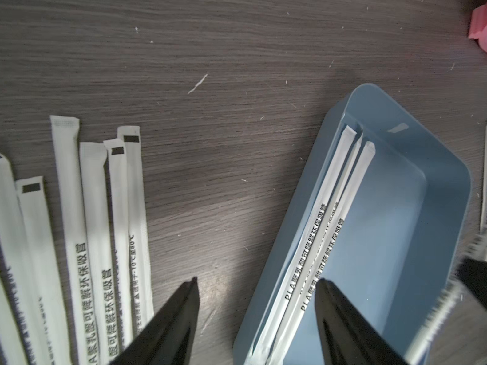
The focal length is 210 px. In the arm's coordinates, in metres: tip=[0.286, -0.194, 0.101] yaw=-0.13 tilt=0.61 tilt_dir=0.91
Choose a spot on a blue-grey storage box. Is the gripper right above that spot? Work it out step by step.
Blue-grey storage box: at (388, 266)
Spot straight below the gripper: (218, 246)
Error right in the image ≈ 0.194 m
Error up in the image ≈ -0.037 m
Image right, in the arm's axes = (cos(yaw), sin(yaw)) = (cos(-0.13), sin(-0.13)) = (0.992, -0.130)
Image up, in the arm's axes = (-sin(yaw), cos(yaw)) = (0.130, 0.992)
Move = error right · image right + error up · image up = 0.194 · (0.992, -0.130) + (-0.037) · (0.130, 0.992) = (0.188, -0.062) m
Target = tip + move = (0.286, -0.194) + (0.188, -0.062) = (0.474, -0.256) m
Length of the move = √(0.188² + (-0.062)²) = 0.198 m
Lined up (within 0.02 m)? 0.198 ≥ 0.02, so no
